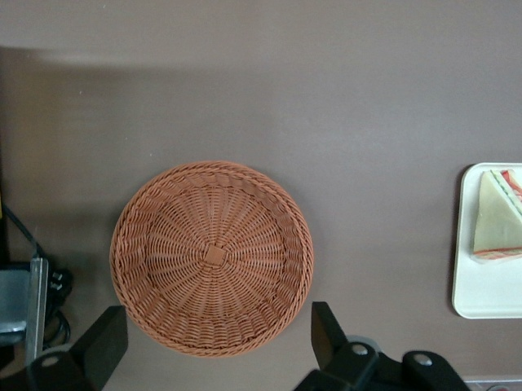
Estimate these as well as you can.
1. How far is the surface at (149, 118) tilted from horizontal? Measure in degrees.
0 degrees
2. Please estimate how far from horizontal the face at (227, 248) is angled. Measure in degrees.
2 degrees
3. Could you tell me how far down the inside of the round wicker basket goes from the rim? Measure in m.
0.043m
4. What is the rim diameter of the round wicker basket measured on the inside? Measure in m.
0.274m
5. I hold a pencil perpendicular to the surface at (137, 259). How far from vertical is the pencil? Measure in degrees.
49 degrees
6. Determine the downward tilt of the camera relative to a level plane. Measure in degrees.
84 degrees
